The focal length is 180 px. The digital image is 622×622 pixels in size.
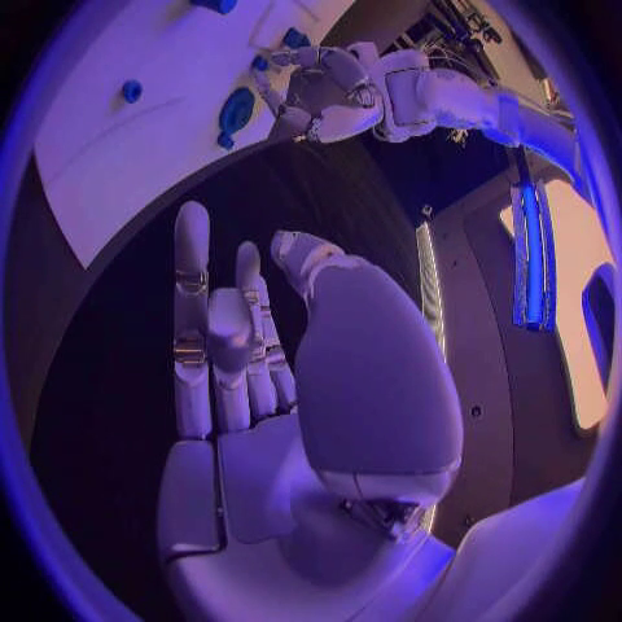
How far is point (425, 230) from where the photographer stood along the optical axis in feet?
6.79

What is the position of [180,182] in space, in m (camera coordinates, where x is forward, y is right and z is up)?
(0.191, -0.186, 0.151)

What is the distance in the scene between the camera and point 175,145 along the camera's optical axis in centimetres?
13.6

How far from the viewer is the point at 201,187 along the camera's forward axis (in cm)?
25.4

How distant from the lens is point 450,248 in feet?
5.22

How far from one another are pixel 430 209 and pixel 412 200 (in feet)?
0.96

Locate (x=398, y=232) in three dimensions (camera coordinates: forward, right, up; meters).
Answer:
(1.674, 0.994, 0.674)

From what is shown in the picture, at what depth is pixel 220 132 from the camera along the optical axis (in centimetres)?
18.8

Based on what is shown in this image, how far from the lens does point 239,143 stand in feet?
0.83

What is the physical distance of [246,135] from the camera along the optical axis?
253mm

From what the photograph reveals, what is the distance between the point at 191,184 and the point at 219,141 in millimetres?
73

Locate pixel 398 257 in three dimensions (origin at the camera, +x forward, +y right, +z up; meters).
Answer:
(1.530, 0.888, 0.411)

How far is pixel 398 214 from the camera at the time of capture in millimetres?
1822

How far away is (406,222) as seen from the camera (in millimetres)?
1985
